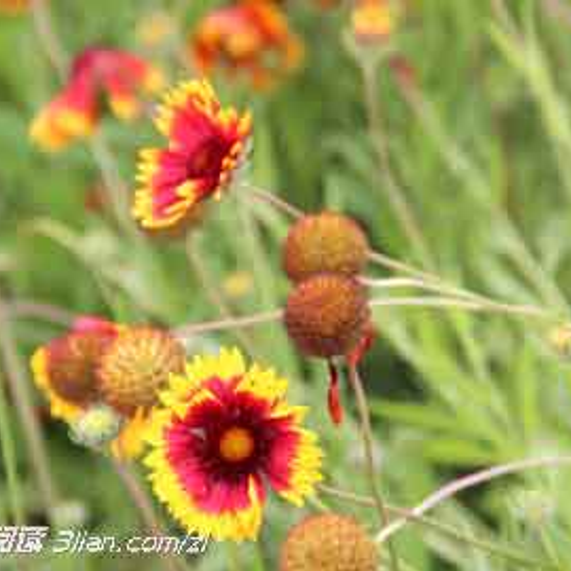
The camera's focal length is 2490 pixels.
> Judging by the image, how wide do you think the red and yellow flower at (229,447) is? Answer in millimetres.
58 millimetres
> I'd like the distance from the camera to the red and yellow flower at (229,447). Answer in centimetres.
78.3 centimetres
